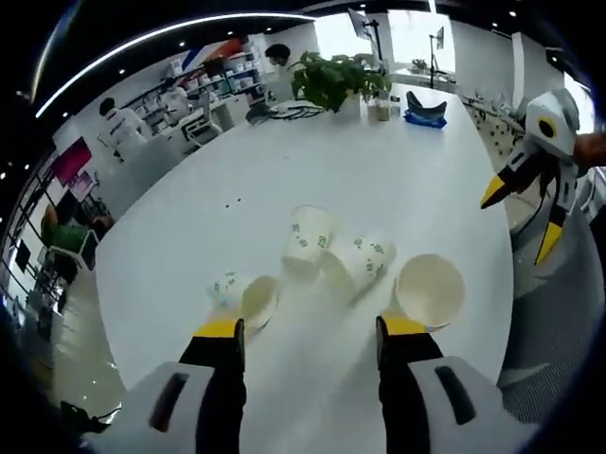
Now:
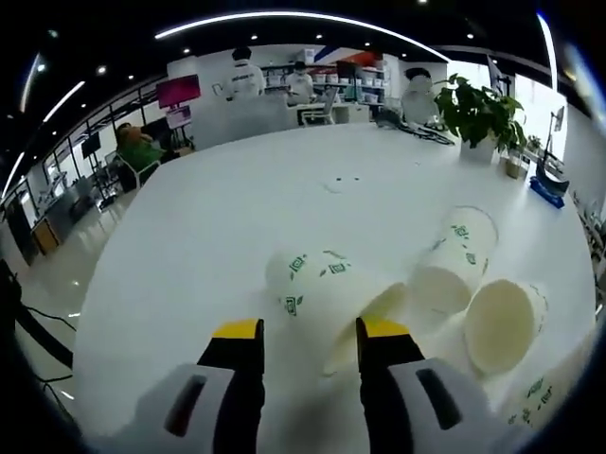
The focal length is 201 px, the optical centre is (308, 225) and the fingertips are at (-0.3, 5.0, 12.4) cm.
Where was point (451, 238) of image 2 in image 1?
[290, 235]
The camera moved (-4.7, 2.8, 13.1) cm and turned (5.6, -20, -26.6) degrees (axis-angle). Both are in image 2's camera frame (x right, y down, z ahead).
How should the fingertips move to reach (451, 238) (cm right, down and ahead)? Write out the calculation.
Same point in image 1: (290, 235)
Lens distortion: too large to triangulate
Depth by eye ≈ 13.3 cm
Right of the camera ≈ 11.6 cm
Down from the camera ≈ 1.1 cm
From the fingertips = (right, down, depth) - fingertips = (11.6, 1.1, 13.3) - (-0.3, 5.0, 12.4) = (11.9, -3.9, 0.9) cm
Is that point where the fingertips would close? no
